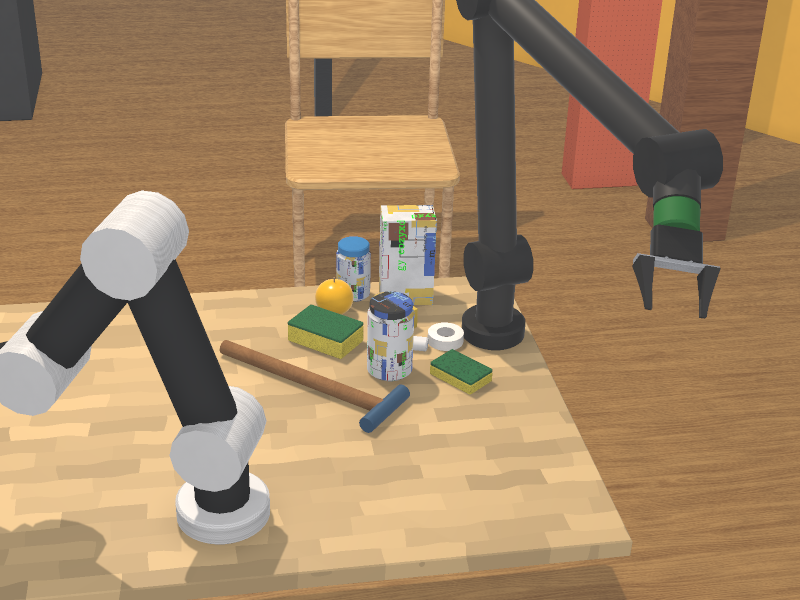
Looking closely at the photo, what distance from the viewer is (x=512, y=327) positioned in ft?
7.08

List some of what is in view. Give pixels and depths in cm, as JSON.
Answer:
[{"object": "sponge", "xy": [325, 331], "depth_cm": 212.3}, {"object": "hammer", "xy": [323, 384], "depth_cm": 201.7}]

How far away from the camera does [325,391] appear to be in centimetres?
201.7

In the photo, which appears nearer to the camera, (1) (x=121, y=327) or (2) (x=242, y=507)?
(2) (x=242, y=507)

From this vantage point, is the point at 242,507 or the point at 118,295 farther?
the point at 242,507

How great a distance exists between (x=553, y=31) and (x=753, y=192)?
8.205 ft

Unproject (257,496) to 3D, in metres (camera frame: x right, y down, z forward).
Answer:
(-0.200, 0.276, 1.750)

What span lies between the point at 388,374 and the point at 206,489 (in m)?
0.47

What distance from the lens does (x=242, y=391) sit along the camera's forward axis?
1714 mm

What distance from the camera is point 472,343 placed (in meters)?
2.16

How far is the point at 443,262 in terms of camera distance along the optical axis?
3249 mm

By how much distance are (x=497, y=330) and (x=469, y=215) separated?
1.85 metres

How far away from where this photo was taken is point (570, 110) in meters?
4.11

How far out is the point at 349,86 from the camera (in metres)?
4.92

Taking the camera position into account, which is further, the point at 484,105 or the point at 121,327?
the point at 121,327

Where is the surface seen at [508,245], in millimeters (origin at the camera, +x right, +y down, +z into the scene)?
(182, -91, 2088)

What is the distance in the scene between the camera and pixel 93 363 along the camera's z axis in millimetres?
2090

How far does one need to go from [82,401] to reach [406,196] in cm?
220.5
